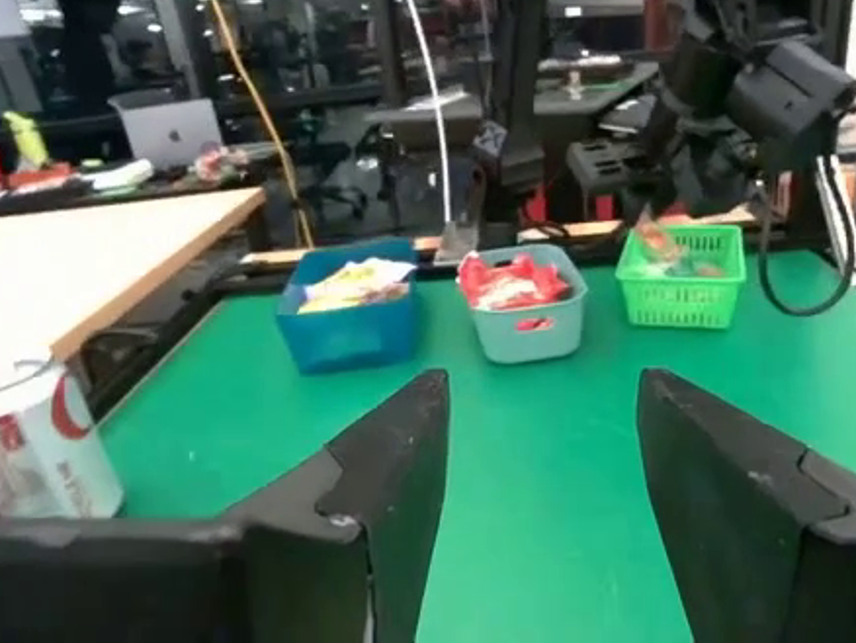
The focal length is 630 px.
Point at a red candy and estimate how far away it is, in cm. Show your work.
Location: (520, 284)
Opposite edges: (458, 284), (561, 280)
Span in pixels = sqrt((561 - 458)^2 + (284 - 280)^2) = 103 px
Physical span ≈ 10.3 cm
Depth = focal length * physical span / span in pixels = 630 * 10.3 / 103 = 63.0 cm
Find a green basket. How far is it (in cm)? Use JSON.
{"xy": [673, 301], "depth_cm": 58.2}
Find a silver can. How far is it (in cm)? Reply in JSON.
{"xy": [22, 421], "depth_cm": 37.0}
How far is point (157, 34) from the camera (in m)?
2.917
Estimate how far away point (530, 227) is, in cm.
78.8
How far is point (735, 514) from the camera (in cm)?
7.5
